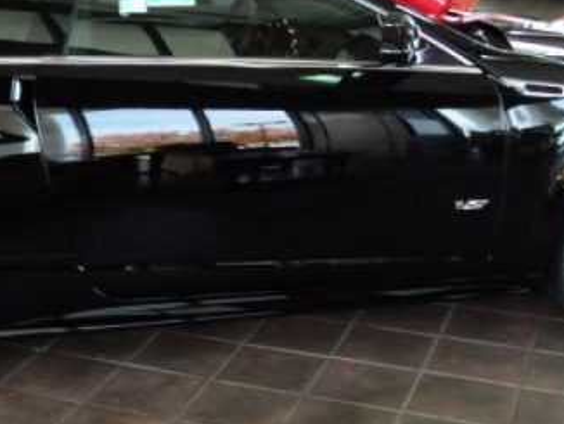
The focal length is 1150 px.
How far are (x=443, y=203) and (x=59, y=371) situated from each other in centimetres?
143

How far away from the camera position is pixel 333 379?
3881mm

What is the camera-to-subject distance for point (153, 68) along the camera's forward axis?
362 centimetres

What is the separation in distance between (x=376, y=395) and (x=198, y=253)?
29.2 inches

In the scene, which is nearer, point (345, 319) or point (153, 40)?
point (153, 40)

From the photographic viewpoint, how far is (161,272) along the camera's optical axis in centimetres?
372

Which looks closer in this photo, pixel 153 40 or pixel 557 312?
pixel 153 40

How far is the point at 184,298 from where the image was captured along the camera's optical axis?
12.5 ft

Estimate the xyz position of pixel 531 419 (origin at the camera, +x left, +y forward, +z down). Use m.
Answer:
(-0.77, 3.67, 0.65)

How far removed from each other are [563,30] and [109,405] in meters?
2.39

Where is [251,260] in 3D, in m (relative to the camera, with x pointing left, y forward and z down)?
(0.10, 3.83, 0.16)

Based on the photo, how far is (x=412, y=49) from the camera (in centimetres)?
391

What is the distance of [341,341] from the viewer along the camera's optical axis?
420 centimetres

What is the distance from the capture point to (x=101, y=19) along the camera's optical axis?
3613 mm

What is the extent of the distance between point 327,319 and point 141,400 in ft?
3.22

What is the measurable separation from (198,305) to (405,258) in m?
0.75

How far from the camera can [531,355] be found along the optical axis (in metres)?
4.16

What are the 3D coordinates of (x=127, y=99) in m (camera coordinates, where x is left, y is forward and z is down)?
(0.48, 3.57, -0.35)

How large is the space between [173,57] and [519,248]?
1419 millimetres

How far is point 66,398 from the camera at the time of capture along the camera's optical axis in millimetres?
3667
